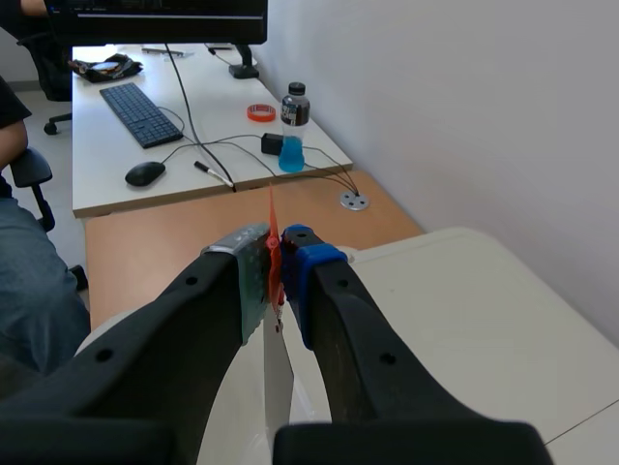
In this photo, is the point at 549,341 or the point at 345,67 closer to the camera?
the point at 549,341

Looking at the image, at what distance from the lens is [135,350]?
0.213 feet

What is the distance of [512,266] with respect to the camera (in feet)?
1.683

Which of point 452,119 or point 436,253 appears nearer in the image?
point 436,253

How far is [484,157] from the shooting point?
0.698m

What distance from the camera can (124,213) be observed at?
2.764ft

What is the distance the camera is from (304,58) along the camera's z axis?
1.253m

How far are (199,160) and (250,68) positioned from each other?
0.666 metres

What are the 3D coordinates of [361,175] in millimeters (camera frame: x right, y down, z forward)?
(128, -150, 1052)

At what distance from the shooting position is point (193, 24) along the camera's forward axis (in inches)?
45.52

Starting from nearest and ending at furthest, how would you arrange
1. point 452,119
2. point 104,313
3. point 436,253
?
1. point 436,253
2. point 104,313
3. point 452,119

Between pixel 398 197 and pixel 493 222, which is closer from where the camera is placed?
pixel 493 222

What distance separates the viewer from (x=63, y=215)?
1727mm

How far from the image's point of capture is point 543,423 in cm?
35.5

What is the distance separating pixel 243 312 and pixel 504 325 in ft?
1.369

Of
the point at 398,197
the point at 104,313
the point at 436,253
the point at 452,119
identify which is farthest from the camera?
the point at 398,197

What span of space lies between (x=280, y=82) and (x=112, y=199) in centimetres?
85.6

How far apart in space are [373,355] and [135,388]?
1.62 inches

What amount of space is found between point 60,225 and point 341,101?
1.396 meters

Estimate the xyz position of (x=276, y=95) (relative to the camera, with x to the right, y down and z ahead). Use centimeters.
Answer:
(-15.4, -53.4, 149.9)

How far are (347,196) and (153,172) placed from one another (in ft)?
1.580

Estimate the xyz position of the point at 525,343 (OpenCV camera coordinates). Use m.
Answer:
(0.237, 0.127, 0.422)

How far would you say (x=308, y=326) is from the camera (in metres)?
0.106
